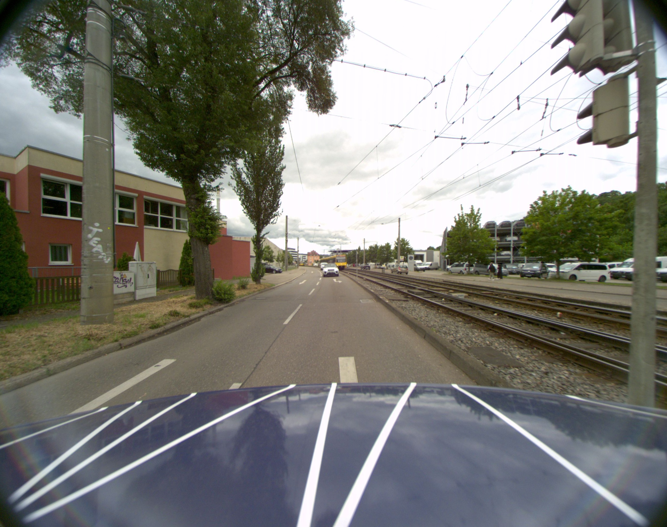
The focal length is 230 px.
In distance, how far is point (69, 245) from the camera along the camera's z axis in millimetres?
12140

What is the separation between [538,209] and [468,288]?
13588 mm

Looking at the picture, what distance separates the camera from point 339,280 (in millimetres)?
23276

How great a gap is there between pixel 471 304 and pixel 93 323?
1173 cm

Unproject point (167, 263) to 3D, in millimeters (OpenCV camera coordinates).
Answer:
(-11567, -178, 16234)

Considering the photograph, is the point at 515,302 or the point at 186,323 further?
the point at 515,302

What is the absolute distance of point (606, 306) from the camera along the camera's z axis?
8.17m

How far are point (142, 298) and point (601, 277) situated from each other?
37.0 m

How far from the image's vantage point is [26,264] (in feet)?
22.0

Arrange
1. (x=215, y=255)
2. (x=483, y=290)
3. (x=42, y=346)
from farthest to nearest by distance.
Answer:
1. (x=215, y=255)
2. (x=483, y=290)
3. (x=42, y=346)

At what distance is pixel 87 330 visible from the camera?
5.04 m

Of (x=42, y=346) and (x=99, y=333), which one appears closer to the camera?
(x=42, y=346)

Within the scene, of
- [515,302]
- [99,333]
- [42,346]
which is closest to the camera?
[42,346]

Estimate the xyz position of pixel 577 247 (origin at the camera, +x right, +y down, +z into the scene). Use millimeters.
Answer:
(19693, -1473, 18971)

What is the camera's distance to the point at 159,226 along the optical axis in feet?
52.5

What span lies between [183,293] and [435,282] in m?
18.2

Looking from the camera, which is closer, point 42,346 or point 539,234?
point 42,346

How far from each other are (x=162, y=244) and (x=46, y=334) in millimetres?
12764

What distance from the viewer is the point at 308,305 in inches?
380

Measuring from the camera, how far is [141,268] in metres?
10.0

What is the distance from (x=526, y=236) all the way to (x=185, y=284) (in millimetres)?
29492

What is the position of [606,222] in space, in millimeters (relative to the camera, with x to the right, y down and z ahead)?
(22486, -3600, 19396)

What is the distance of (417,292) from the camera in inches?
488
